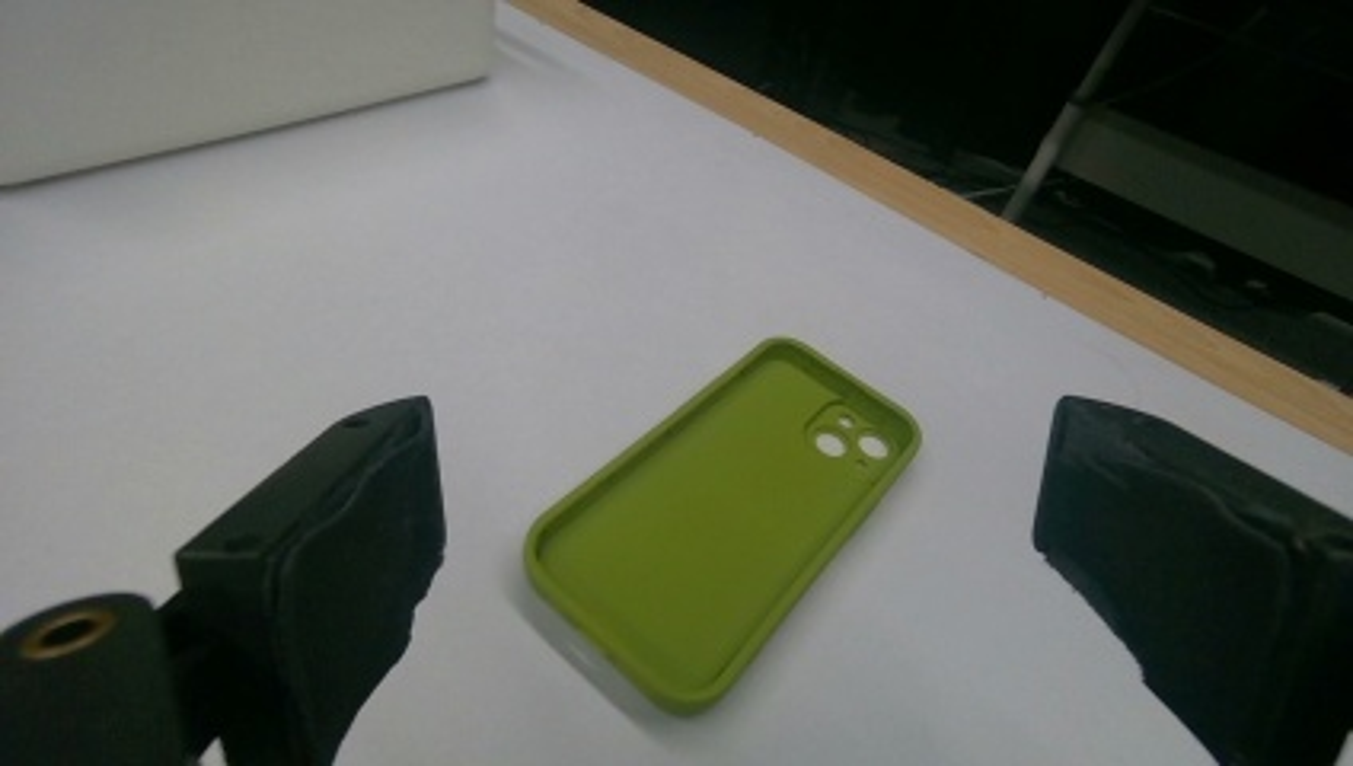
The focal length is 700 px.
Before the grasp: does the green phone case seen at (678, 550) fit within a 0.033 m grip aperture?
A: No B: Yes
A
